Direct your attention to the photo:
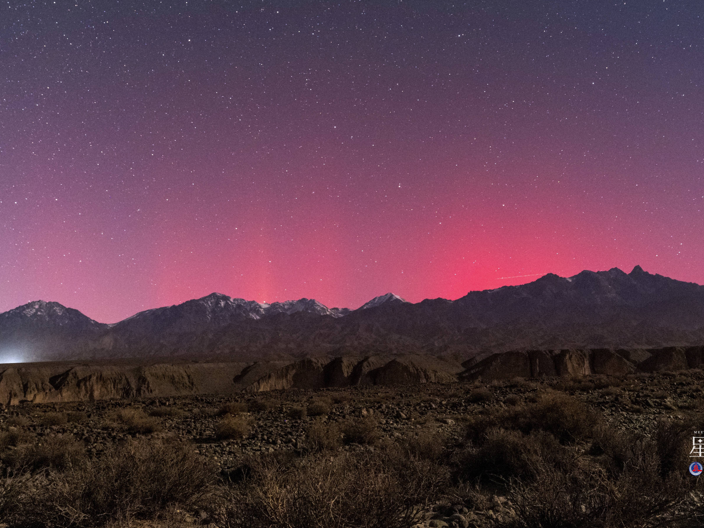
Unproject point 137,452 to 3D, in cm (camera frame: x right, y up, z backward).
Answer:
(-318, -283, -657)

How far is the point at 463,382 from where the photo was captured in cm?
4717

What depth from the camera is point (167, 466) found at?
6.54 m

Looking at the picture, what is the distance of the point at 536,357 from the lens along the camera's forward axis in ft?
211

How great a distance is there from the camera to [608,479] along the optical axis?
626 cm

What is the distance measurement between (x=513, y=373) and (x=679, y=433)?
5659 cm

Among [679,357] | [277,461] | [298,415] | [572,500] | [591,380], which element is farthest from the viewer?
[679,357]

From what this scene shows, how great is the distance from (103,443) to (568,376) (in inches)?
1148

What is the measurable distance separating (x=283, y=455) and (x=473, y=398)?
13240mm

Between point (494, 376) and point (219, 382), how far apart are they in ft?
140

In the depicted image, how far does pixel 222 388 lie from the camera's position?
66939 mm

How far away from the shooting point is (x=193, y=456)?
7456 millimetres

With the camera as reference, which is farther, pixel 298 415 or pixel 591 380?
pixel 591 380

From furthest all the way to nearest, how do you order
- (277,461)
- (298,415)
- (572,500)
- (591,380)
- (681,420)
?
1. (591,380)
2. (298,415)
3. (681,420)
4. (277,461)
5. (572,500)

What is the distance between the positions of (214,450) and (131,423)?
5642 millimetres

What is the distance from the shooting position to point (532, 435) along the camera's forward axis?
848 cm

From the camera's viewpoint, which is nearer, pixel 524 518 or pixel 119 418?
pixel 524 518

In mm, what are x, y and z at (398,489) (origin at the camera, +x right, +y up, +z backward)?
(597, -2824, -5277)

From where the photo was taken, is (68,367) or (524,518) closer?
(524,518)

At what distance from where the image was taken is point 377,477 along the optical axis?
5.08m

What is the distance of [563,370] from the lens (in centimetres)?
6107

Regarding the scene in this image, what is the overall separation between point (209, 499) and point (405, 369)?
2315 inches

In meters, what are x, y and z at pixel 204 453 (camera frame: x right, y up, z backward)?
(-3.61, -4.70, -10.77)
